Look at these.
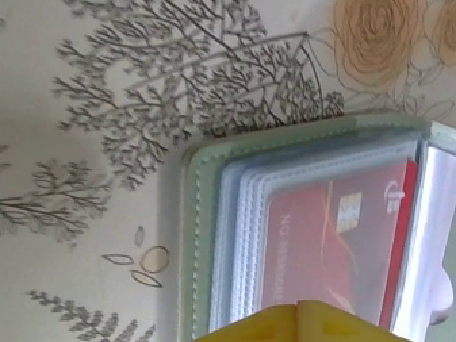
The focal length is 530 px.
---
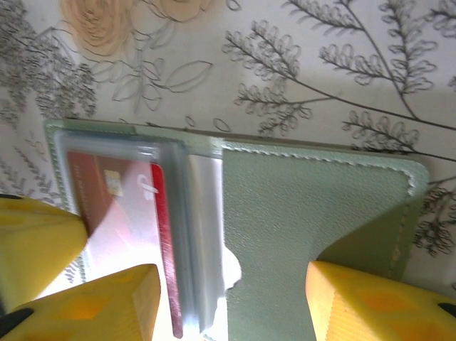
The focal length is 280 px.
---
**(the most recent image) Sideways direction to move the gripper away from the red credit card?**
right

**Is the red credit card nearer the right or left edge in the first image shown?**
right

